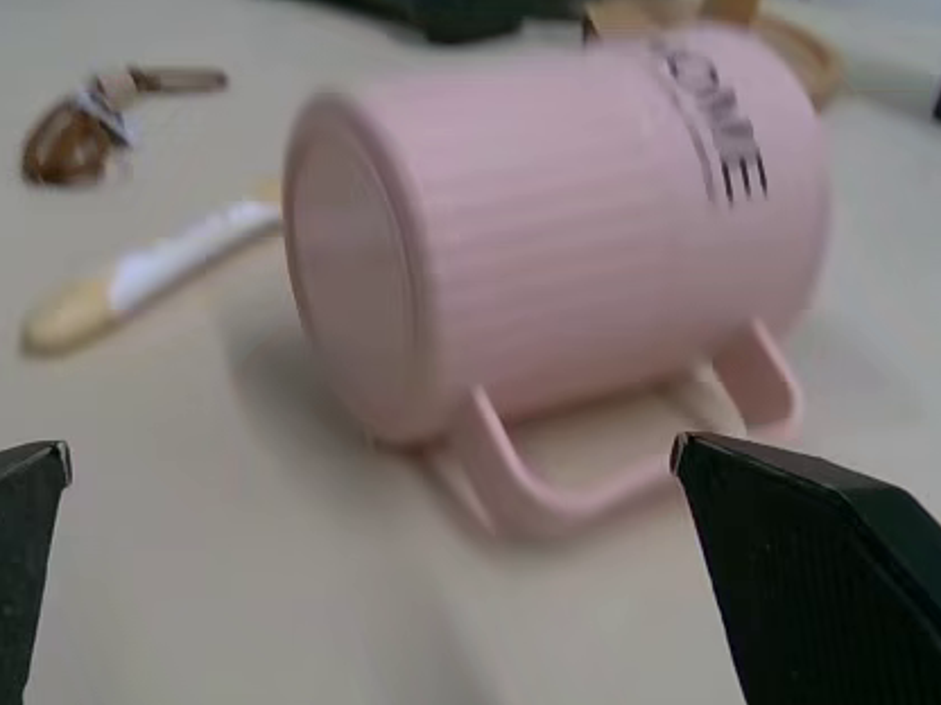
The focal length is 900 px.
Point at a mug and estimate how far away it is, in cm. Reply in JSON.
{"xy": [555, 249], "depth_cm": 16.9}
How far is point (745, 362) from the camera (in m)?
0.20
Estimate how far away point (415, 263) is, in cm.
16.1
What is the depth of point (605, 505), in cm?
17.6
